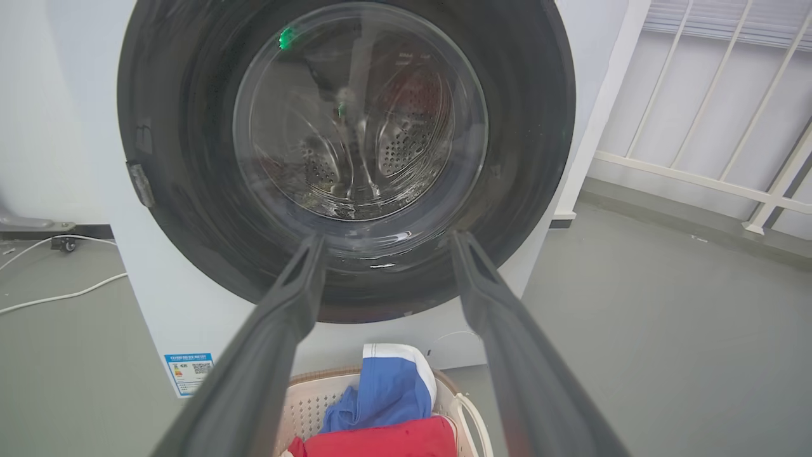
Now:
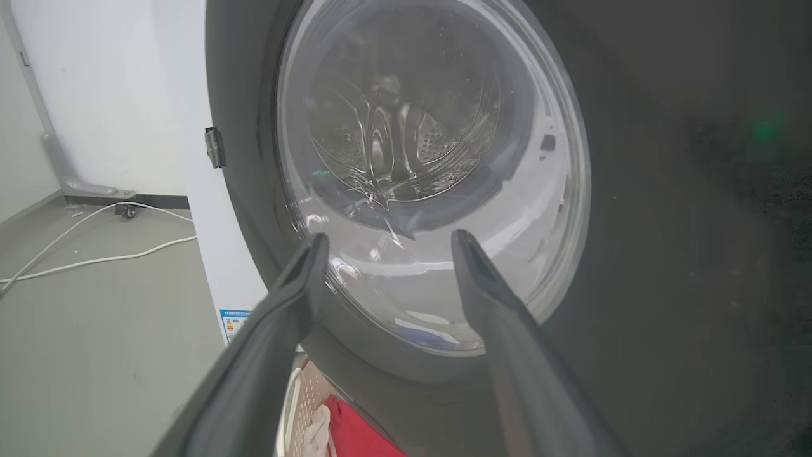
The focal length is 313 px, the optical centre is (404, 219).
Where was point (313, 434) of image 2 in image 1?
out of view
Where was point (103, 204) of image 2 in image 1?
[38, 238]
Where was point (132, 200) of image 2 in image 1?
[71, 233]
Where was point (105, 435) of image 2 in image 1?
out of view
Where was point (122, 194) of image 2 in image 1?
[59, 226]
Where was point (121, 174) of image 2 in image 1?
[56, 204]
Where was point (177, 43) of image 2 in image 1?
[83, 64]
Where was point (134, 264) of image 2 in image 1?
[73, 304]
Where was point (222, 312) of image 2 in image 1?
[167, 358]
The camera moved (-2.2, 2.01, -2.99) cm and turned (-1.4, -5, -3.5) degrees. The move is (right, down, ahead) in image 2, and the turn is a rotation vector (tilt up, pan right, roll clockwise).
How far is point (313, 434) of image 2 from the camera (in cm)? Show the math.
Match in image 1: out of view, so can't triangulate
Depth by eye ≈ 46.4 cm
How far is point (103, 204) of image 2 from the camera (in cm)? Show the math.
Match in image 1: (38, 238)
Lens distortion: too large to triangulate
Depth by eye ≈ 98.4 cm
